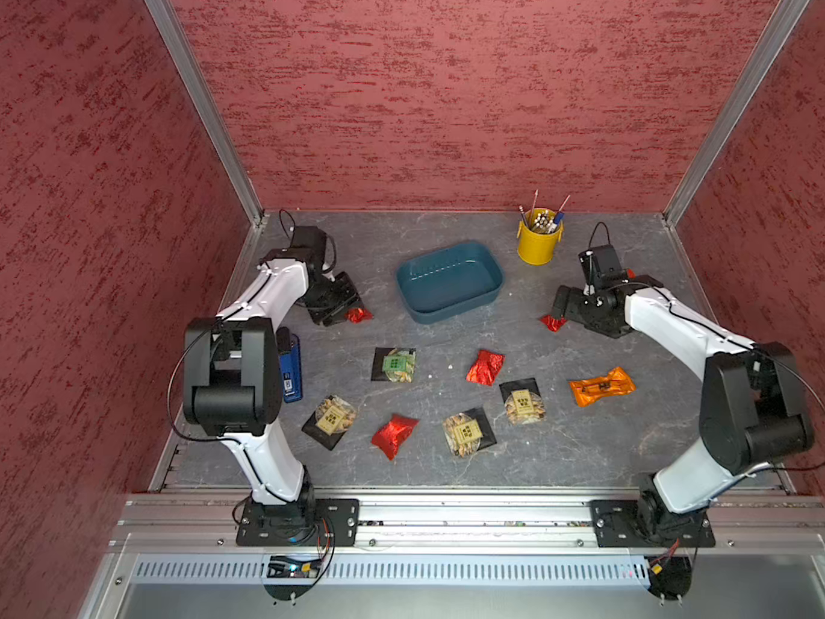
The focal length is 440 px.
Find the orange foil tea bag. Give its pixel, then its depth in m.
(616, 382), 0.903 m
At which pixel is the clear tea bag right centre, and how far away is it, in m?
(523, 404), 0.889 m
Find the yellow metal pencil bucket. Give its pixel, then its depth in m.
(537, 232), 1.033 m
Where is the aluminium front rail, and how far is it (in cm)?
(781, 522), 77.6 cm
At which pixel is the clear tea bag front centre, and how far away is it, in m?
(463, 434), 0.850 m
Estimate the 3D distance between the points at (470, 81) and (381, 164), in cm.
33.3
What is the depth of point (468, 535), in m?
0.746
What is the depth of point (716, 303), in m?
1.087
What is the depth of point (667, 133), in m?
1.068
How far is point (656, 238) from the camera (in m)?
1.201
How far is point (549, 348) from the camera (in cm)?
97.6
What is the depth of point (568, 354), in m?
0.965
